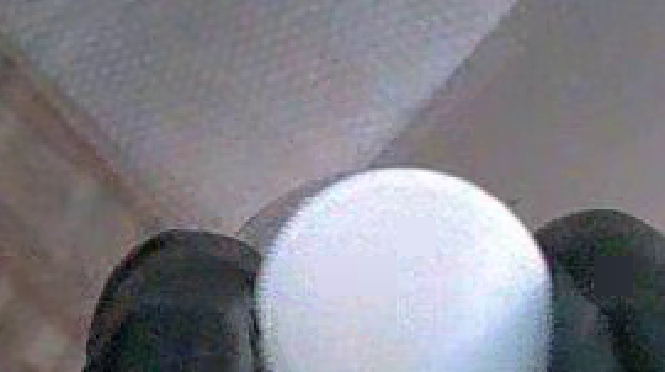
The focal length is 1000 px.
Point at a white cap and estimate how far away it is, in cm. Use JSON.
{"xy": [402, 284], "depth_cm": 8.6}
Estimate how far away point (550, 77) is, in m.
0.639
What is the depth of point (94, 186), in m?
0.704
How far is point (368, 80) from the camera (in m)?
0.660
